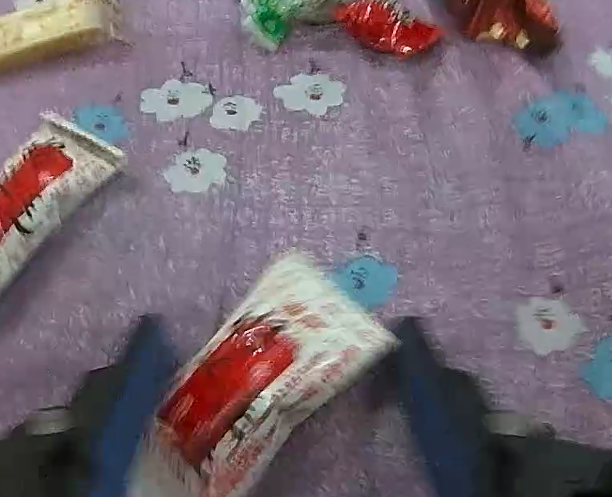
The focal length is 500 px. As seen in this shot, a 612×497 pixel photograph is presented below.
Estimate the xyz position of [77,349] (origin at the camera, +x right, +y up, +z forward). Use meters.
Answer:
(-0.062, -0.029, 0.123)

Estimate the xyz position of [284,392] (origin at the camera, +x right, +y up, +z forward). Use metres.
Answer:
(-0.004, -0.030, 0.098)

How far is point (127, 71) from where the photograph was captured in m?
0.175

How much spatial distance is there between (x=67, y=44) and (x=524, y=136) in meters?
0.187

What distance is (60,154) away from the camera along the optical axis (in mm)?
142

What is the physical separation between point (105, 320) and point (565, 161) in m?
0.162

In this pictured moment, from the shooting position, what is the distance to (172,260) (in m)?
0.138

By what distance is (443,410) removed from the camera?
87 millimetres

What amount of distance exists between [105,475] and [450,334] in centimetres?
9.4

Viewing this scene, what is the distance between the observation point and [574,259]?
5.57 inches

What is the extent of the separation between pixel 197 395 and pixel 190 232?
5.7 centimetres

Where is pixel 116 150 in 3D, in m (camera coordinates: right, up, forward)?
(-0.061, 0.031, 0.148)

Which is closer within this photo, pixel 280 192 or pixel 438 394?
pixel 438 394

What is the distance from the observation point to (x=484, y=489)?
6.9cm

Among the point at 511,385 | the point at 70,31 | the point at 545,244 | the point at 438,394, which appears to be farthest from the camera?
the point at 70,31

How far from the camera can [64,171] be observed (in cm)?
13.9

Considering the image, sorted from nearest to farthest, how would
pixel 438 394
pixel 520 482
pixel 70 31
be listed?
1. pixel 520 482
2. pixel 438 394
3. pixel 70 31

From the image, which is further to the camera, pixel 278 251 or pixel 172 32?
pixel 172 32

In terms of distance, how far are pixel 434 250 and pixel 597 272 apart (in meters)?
0.057

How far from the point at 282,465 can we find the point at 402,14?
0.530 feet

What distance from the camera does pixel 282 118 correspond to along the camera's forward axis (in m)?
0.165

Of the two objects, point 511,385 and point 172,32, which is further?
point 172,32

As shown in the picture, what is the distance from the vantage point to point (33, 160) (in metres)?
0.140
